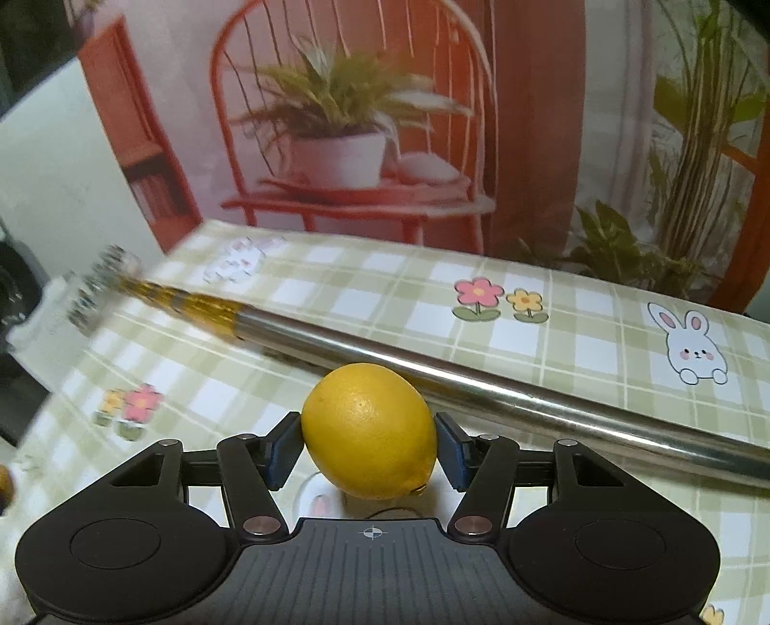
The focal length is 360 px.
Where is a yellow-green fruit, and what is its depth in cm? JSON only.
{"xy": [367, 426], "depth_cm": 11.5}
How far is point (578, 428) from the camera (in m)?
0.17
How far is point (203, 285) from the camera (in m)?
0.36
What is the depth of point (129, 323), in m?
0.34
